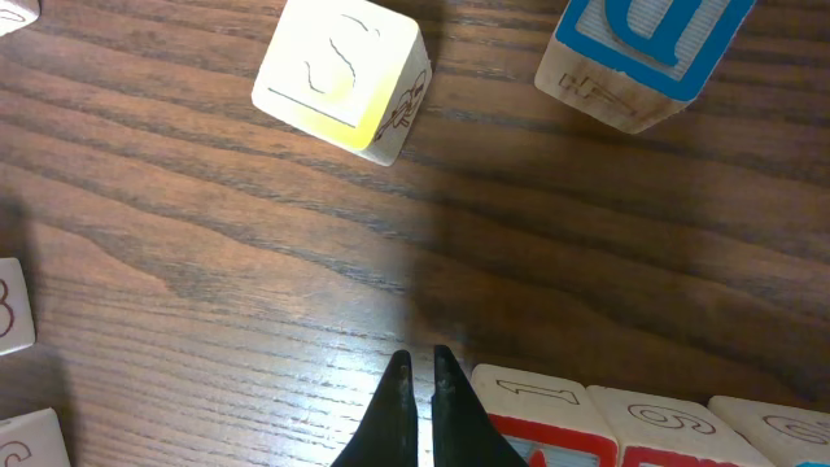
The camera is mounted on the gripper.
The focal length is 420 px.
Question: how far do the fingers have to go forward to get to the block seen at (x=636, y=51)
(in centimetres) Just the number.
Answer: 1.7

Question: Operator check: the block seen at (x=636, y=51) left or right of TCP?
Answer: right

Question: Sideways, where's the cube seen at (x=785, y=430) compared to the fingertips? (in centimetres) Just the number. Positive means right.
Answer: 8.2

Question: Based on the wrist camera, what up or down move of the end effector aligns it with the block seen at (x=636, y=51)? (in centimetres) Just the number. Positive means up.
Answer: 6.9

